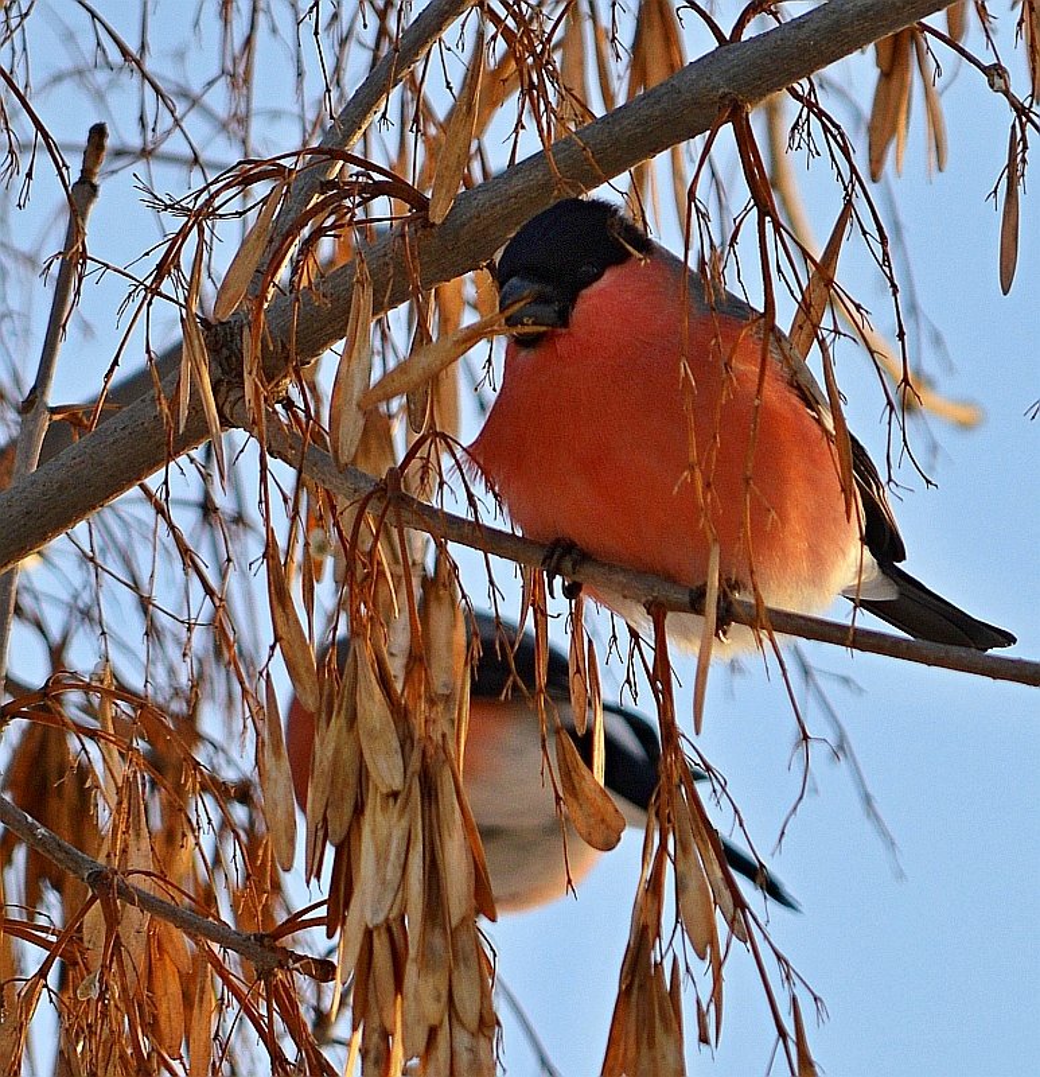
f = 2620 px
How far does the dried seed pod at (x=353, y=372) lie from the point of view of this shot?
about 50 centimeters

How far does the red-breasted bullfinch at (x=684, y=438) lie from the point of view of this shot?
about 64 centimeters

How far does point (x=657, y=404) lie from the point of view of this shot?
about 65 centimeters

How far does point (x=365, y=781) lie from the point of view of this shot?
about 51 centimeters

